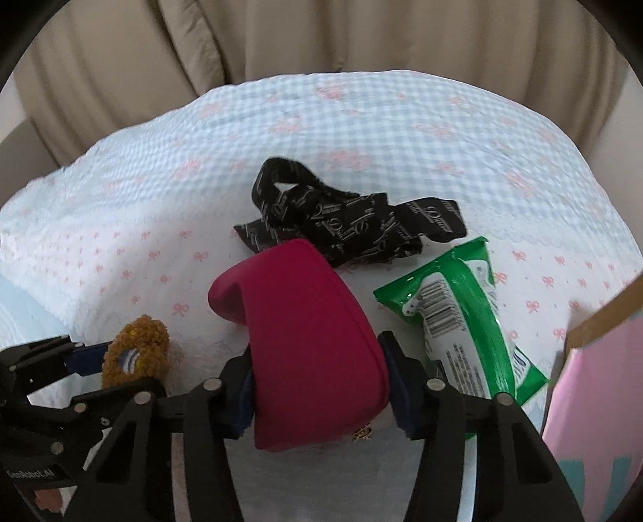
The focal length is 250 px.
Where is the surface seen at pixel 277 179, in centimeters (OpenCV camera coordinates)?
(-2.5, -5.4, 13.6)

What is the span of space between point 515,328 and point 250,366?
0.163m

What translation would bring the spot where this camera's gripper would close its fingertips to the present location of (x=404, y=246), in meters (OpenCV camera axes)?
(0.049, -0.051, 0.010)

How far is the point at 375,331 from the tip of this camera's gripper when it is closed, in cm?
3.2

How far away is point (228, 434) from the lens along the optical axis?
6.1 cm

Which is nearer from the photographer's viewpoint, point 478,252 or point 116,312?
point 478,252

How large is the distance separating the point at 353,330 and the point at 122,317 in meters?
0.200

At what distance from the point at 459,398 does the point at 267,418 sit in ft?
0.216

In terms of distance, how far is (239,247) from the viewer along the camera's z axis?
18.2 cm

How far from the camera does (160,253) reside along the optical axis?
0.624ft

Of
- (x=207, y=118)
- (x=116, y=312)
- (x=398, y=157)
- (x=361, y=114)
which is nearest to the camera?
(x=116, y=312)

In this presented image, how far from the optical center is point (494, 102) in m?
0.255

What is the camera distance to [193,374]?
13.3 centimetres

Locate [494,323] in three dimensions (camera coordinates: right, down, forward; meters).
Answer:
(0.080, 0.024, 0.091)

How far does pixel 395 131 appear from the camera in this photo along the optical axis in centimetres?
24.0

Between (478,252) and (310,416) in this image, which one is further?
(478,252)

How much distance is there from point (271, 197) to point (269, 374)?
100 millimetres

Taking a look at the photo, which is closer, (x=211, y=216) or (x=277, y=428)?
(x=277, y=428)

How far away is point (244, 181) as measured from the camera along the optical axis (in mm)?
222

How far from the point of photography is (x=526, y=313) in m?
0.128

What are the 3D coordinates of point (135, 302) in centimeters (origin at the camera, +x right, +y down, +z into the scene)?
(-15.8, 2.7, 16.7)

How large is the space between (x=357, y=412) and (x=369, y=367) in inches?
0.64

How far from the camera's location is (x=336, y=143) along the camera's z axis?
0.778ft

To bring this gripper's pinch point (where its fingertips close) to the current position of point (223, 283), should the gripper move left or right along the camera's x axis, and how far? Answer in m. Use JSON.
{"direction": "left", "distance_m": 0.050}

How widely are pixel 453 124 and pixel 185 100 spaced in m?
0.634

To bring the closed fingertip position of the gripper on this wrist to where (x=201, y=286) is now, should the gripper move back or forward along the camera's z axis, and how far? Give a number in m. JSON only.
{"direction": "forward", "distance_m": 0.038}

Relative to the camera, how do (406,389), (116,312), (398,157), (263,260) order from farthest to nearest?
(398,157)
(116,312)
(263,260)
(406,389)
